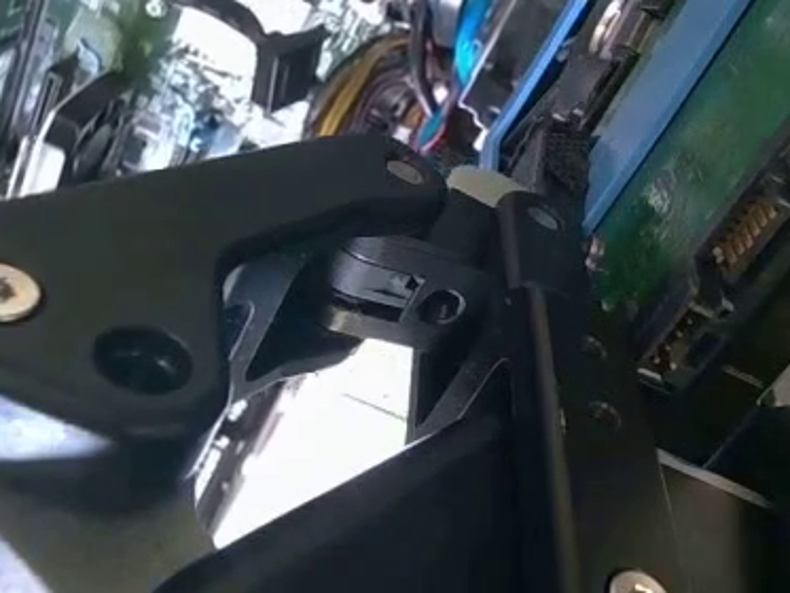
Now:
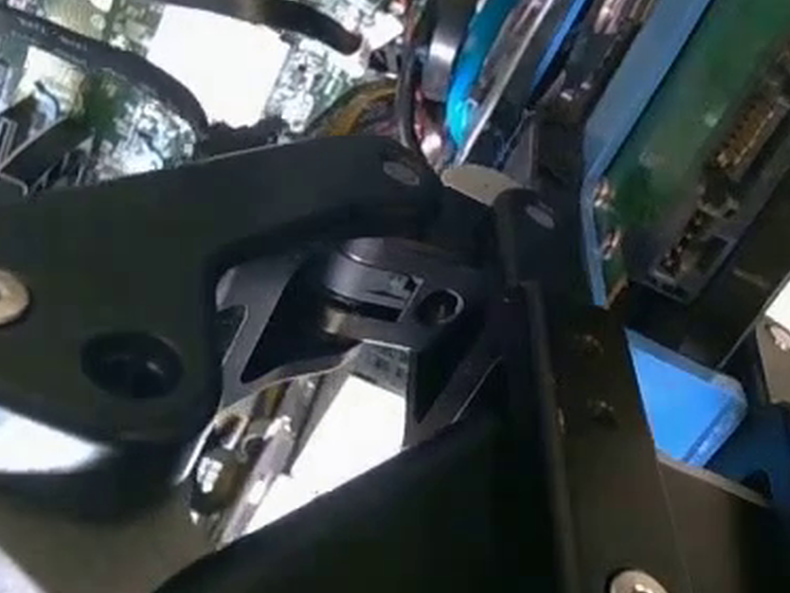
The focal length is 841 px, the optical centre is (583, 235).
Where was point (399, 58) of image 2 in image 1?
[412, 10]
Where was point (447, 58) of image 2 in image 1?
[455, 4]
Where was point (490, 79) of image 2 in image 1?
[492, 26]
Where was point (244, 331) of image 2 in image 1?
on the gripper
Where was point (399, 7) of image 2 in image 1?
out of view
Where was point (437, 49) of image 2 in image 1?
out of view
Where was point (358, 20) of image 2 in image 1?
out of view
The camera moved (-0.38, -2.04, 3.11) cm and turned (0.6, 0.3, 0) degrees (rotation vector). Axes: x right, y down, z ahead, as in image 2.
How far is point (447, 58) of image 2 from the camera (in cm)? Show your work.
Match in image 1: (455, 4)
Lens distortion: small
Without the rotation = (455, 4) rotated by (-0.6, -0.3, 0) degrees = (451, 13)
Parallax in y = 13 - 58 = -45 px
Pixels from centre = 13 - 235 = -222 px
Depth = (focal length × move down - pixels from centre × move ahead) / parallax = (841 × (-2.04) - (-222) × 3.11) / (-45) = (-1715.64 - (-690.42)) / (-45) = -1025.22 / (-45) = 22.8 cm
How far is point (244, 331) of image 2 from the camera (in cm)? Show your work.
Match in image 1: it moves with the camera, so can't triangulate
Depth by eye ≈ 9.5 cm
